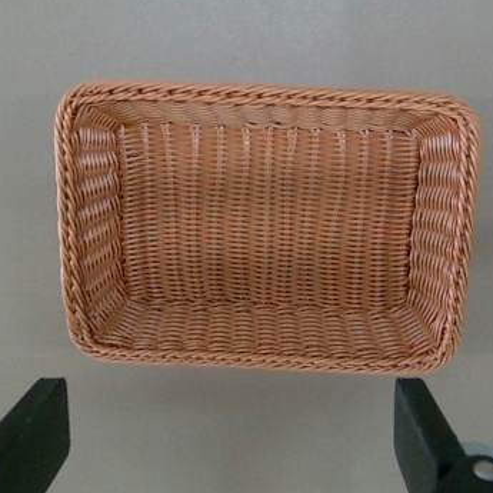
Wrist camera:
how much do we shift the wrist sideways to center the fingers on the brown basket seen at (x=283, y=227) 2.5 centimeters right
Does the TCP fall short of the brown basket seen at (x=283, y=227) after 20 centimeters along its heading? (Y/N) Y
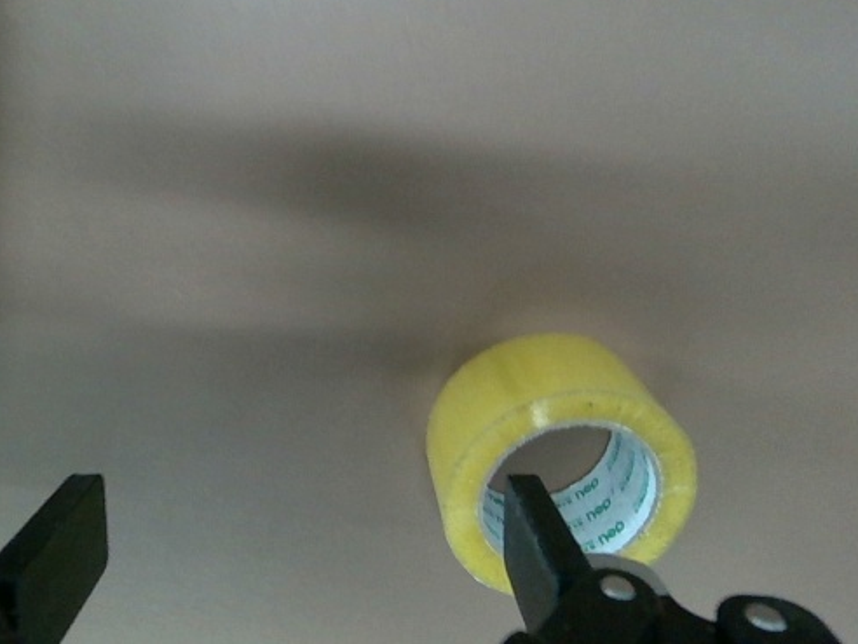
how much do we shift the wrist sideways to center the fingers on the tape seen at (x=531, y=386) 8.5 centimeters right
